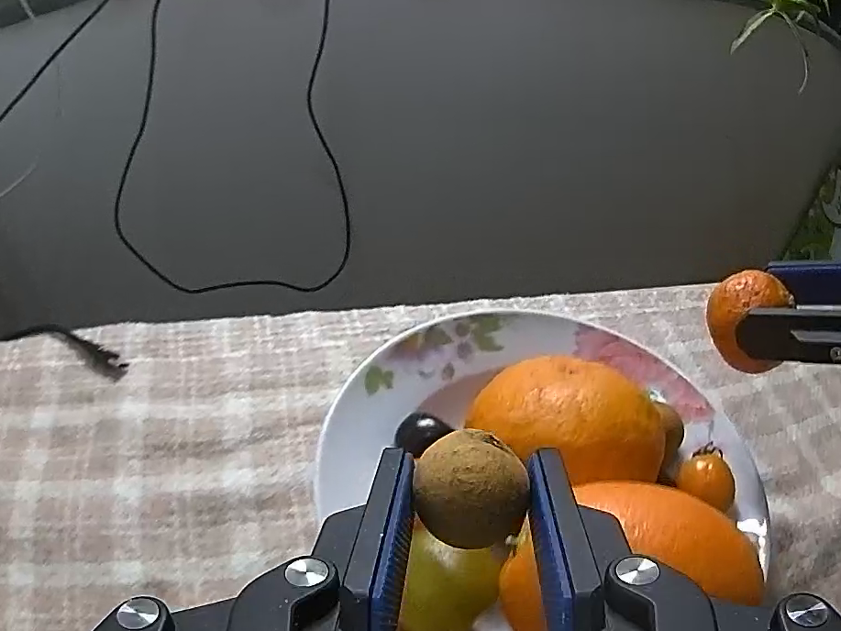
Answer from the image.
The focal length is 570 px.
How wide is the small brown round fruit at (470,486), for grasping purposes? Reply in plain English. -> The true width of the small brown round fruit at (470,486) is 0.02 m.
What's the camera's distance to the small brown round fruit at (470,486)? Reply in plain English. -> Relative to the camera, the small brown round fruit at (470,486) sits at a depth of 0.11 m.
How far from the small brown round fruit at (470,486) is the green-yellow fruit at (448,590)? Reply in plain English. -> The green-yellow fruit at (448,590) and the small brown round fruit at (470,486) sit about 0.06 m from each other.
